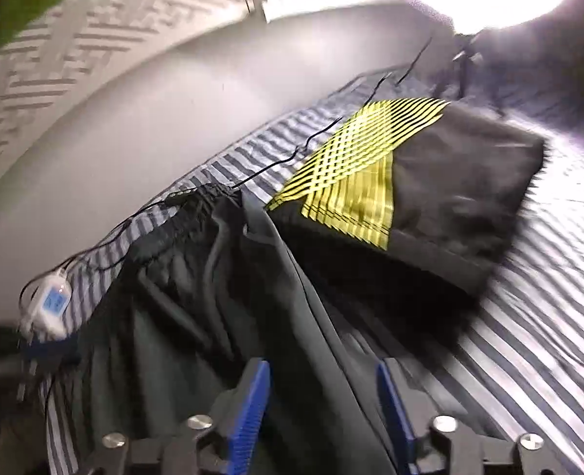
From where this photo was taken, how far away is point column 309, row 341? 19.7 cm
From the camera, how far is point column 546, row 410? 14.8 cm
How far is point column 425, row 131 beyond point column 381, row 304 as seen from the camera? 5.1 cm
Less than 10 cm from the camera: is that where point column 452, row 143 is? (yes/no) no
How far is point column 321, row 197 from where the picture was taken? 27.0 cm
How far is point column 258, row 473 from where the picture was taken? 16.1 cm
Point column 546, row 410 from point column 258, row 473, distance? 24.0 cm
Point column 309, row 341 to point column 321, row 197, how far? 13.1 cm
